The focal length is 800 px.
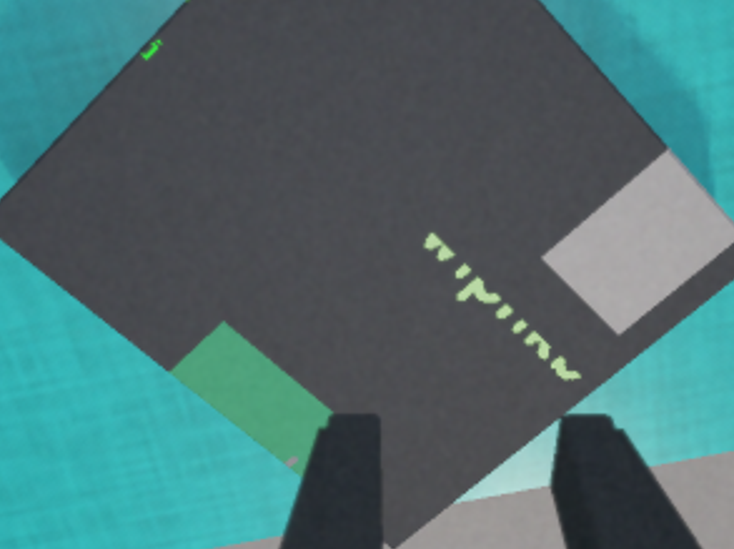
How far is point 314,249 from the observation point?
0.172 metres

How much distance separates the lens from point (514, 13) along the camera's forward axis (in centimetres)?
15.2

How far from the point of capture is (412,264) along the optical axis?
0.174 metres

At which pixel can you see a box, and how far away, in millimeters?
(374, 191), 167 millimeters

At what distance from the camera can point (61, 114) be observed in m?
0.179

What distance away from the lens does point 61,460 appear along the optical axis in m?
0.220

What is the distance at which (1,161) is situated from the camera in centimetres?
18.3

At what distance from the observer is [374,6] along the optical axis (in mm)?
150
